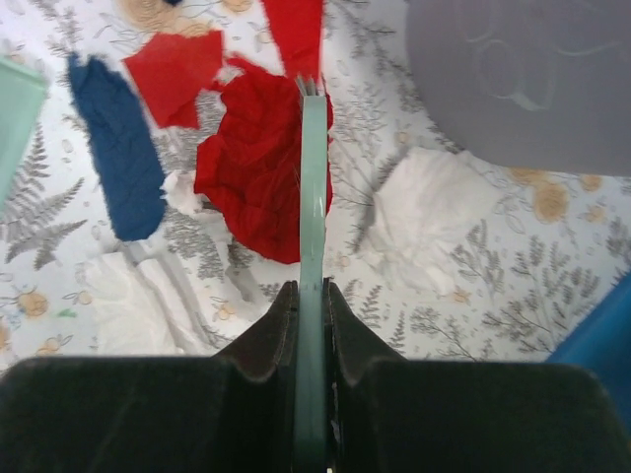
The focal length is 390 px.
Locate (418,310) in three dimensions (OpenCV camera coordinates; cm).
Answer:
(8.0, 5.5, 30.3)

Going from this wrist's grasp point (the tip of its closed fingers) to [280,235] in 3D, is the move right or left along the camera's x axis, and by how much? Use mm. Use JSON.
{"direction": "left", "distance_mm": 23}

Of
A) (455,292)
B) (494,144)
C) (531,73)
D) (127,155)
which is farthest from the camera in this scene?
(455,292)

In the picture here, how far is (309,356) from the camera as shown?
4.09 inches

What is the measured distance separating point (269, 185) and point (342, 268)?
8.3 centimetres

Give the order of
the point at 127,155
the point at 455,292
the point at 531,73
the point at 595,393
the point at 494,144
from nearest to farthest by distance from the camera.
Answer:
the point at 595,393 < the point at 531,73 < the point at 494,144 < the point at 127,155 < the point at 455,292

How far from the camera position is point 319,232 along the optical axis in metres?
0.144

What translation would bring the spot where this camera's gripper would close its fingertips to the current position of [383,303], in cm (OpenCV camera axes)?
(5.3, 2.9, 15.0)

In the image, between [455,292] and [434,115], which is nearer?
[434,115]

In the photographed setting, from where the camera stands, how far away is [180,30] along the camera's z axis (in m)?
0.253

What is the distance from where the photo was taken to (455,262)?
0.300m

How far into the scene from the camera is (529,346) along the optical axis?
32.0cm

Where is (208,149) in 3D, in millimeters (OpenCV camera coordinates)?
(-72, -61, 258)

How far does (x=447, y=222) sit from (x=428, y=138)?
0.208 feet

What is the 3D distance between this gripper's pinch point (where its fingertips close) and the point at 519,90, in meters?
0.128

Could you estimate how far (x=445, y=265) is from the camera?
29.5cm

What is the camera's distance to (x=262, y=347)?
0.274 ft

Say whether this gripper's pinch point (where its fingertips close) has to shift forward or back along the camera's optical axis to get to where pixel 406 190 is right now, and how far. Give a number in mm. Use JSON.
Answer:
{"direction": "forward", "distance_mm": 114}

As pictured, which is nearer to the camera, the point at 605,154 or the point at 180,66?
the point at 605,154

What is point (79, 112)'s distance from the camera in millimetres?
253

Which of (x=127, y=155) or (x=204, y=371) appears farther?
(x=127, y=155)

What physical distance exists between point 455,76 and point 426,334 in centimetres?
19.0

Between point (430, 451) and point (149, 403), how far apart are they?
0.074ft

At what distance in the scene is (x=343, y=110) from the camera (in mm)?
273

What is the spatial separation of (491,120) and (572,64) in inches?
3.01

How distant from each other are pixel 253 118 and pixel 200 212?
2.94 inches

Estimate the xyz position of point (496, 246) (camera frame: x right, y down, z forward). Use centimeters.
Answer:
(14.2, 0.5, 30.2)
